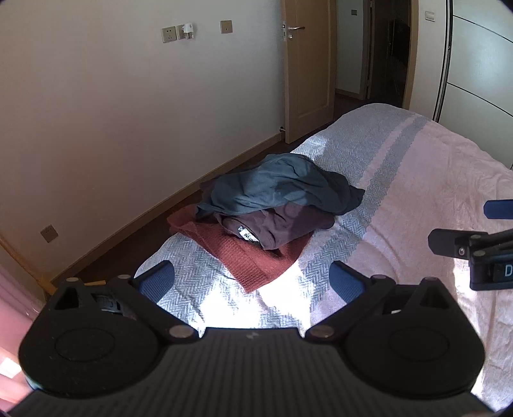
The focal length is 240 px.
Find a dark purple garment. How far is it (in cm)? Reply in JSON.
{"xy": [285, 227], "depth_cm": 51.1}
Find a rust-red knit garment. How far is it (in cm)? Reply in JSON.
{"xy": [247, 260], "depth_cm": 47.4}
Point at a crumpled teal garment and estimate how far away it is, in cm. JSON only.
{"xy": [282, 189], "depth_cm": 54.2}
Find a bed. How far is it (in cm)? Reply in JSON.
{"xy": [416, 179], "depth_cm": 68.7}
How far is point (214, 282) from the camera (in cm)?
47.4
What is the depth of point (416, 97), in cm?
161.6
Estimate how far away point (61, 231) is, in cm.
101.6
